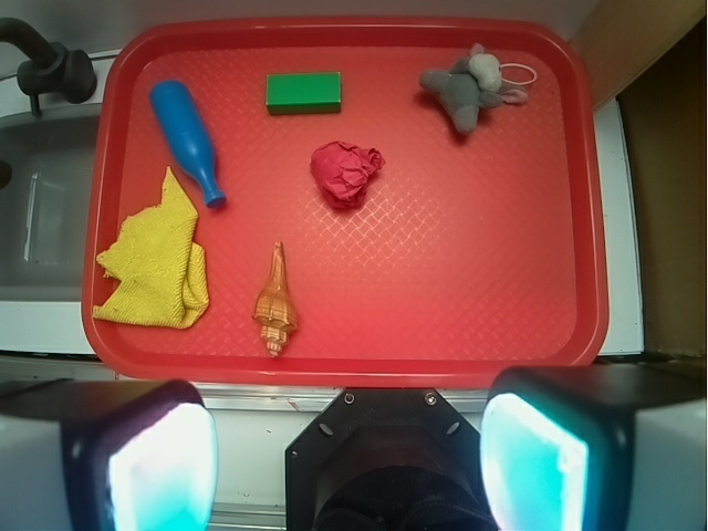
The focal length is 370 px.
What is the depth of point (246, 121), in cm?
31.5
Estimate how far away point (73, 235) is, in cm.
31.6
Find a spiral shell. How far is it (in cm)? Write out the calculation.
Pixel: (274, 302)
Edge pixels: (255, 303), (290, 296)
Size in pixels = sqrt((290 - 255)^2 + (303 - 296)^2) = 36 px
True size ≈ 2.7 cm
Depth = focal length * true size / size in pixels = 370 * 2.7 / 36 = 27.8 cm
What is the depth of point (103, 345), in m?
0.290
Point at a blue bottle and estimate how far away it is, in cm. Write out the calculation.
Pixel: (186, 139)
Edge pixels: (171, 152), (208, 135)
Size in pixels = sqrt((208 - 171)^2 + (152 - 135)^2) = 41 px
True size ≈ 3.4 cm
Depth = focal length * true size / size in pixels = 370 * 3.4 / 41 = 30.7 cm
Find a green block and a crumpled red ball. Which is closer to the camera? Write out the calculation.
Green block: pixel (304, 93), depth ≈ 30.7 cm
Crumpled red ball: pixel (346, 170), depth ≈ 27.2 cm
Comparison: 27.2 < 30.7
Closer: crumpled red ball
